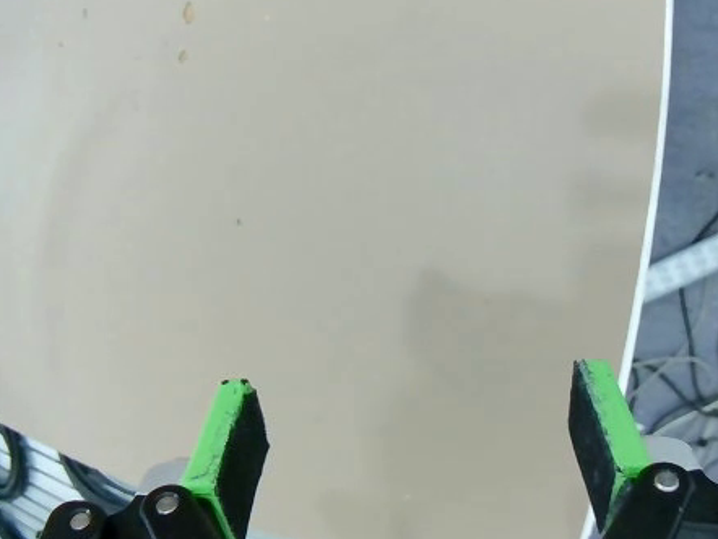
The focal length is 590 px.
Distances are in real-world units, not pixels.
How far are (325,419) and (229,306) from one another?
7.6 cm

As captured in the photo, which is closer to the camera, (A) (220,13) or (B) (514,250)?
(B) (514,250)

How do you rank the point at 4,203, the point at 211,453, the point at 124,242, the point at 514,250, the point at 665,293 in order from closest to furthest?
1. the point at 211,453
2. the point at 514,250
3. the point at 124,242
4. the point at 4,203
5. the point at 665,293

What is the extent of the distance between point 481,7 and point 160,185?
183 millimetres

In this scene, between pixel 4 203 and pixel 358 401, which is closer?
pixel 358 401

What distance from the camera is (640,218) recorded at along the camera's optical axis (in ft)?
0.729

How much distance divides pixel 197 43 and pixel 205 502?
235 millimetres

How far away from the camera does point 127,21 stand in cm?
28.3

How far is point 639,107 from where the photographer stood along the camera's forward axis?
0.697ft

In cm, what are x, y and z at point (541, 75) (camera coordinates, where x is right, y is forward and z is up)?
(7.4, 22.3, 7.9)

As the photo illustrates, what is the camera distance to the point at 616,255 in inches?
9.02

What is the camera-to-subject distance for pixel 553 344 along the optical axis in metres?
0.247

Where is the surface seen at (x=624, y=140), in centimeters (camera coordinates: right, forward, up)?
(10.7, 21.8, 5.2)

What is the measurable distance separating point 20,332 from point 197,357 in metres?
0.158

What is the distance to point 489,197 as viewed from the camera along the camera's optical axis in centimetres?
24.2

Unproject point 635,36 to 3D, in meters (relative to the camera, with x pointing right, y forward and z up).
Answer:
(0.110, 0.206, 0.094)

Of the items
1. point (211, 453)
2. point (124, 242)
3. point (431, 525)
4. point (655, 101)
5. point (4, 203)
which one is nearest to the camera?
point (211, 453)

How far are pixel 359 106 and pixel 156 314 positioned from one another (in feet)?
0.530

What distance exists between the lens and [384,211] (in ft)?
0.850

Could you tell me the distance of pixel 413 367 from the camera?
27.1 centimetres

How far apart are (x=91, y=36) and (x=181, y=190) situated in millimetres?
109

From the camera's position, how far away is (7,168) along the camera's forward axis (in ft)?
1.108

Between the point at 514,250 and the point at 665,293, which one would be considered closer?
the point at 514,250
